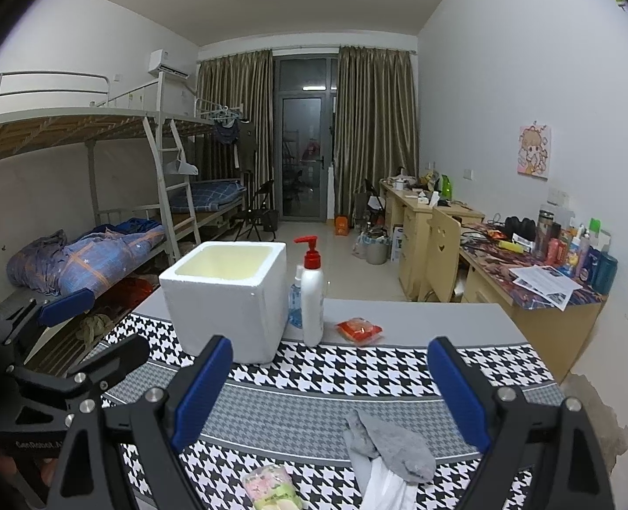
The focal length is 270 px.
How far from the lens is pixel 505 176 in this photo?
4.586 feet

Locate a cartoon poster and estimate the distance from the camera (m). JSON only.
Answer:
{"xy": [533, 150], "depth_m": 1.046}

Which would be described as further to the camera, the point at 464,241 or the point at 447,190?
the point at 447,190

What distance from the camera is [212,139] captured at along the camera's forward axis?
3699 mm

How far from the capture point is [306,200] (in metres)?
4.100

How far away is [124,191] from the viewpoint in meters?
2.404

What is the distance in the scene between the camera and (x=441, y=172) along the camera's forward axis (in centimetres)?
264.1

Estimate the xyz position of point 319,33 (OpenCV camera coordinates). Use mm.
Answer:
(19, -3303, 3001)

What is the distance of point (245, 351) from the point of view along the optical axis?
40.9 cm

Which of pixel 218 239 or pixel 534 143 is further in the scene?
pixel 218 239

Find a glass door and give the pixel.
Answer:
(301, 159)

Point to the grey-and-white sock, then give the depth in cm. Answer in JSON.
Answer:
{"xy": [388, 461], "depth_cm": 23.6}

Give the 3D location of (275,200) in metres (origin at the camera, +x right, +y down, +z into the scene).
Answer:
(-0.601, -0.845, 4.093)

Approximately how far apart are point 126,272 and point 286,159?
10.175 ft

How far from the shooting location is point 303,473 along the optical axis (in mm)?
242

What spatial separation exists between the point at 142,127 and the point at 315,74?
266.2 cm

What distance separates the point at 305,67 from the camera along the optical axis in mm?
3366

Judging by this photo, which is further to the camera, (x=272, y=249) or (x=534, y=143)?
(x=534, y=143)

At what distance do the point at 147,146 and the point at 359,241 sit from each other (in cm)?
283.2

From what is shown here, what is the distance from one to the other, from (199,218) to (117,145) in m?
1.334
